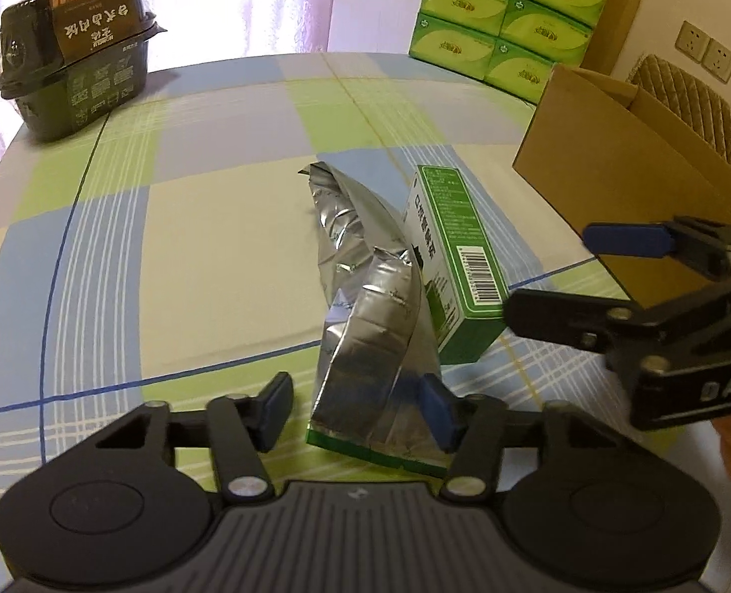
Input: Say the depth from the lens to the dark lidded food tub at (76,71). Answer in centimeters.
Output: The depth is 22.8 cm.
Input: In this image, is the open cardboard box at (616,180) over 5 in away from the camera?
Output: yes
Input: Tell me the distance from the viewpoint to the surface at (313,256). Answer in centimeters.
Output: 24.2 cm.
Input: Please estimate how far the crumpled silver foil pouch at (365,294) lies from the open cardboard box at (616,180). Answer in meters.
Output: roughly 0.252 m
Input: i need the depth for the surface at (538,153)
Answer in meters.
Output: The depth is 0.317 m.
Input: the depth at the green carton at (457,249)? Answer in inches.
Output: It's about 7.4 in away.
